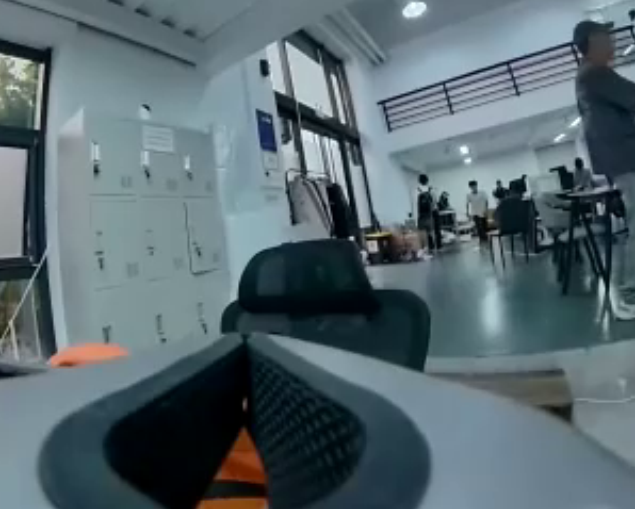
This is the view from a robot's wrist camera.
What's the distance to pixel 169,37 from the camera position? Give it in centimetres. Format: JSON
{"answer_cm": 197.7}

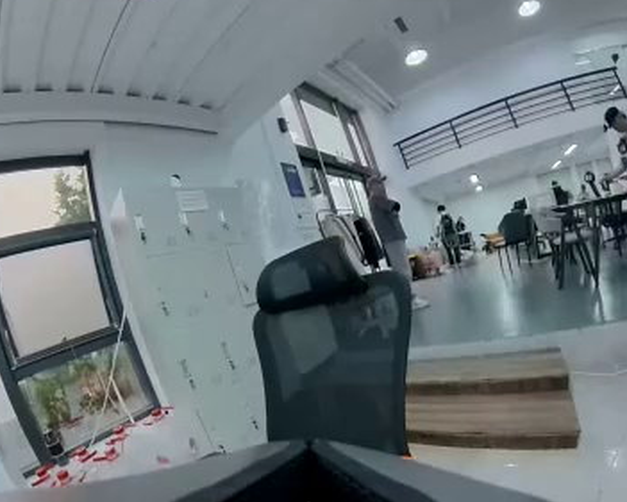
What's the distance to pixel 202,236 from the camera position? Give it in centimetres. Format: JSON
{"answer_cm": 173.3}

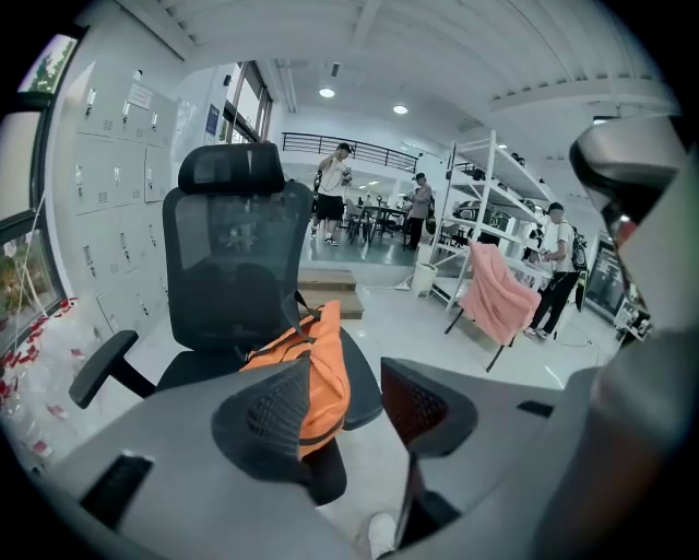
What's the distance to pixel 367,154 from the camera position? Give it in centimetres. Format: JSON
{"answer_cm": 403.2}

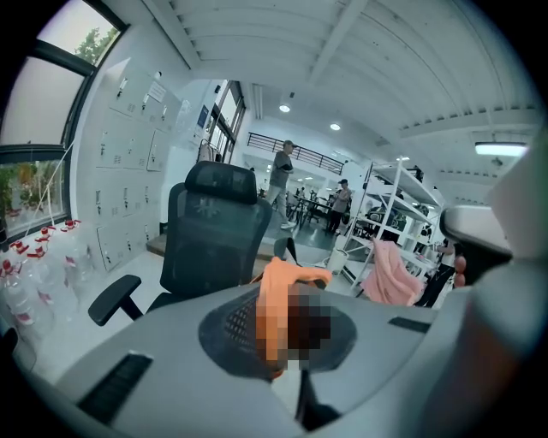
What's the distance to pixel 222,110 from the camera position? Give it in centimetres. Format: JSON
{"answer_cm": 317.9}

